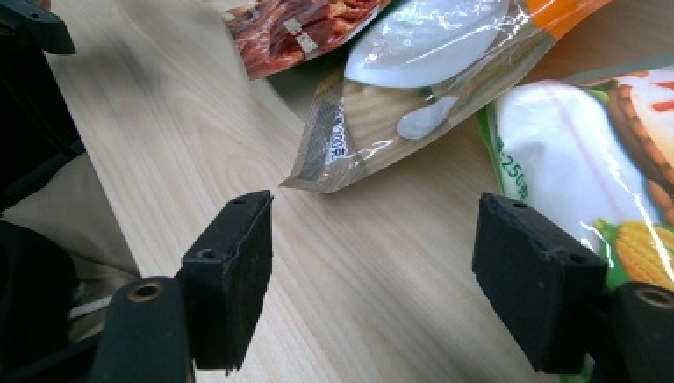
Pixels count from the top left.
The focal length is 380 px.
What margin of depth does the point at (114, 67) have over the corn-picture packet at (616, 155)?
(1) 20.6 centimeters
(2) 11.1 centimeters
1
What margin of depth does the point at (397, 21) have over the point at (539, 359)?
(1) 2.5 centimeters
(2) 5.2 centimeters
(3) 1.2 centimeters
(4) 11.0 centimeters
4
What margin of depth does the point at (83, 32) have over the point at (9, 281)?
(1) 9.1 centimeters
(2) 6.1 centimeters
1
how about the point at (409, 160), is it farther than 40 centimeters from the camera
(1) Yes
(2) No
2
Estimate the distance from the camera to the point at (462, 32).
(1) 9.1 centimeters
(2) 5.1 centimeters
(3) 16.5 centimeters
3
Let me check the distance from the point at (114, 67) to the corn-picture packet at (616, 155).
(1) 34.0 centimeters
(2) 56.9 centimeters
1
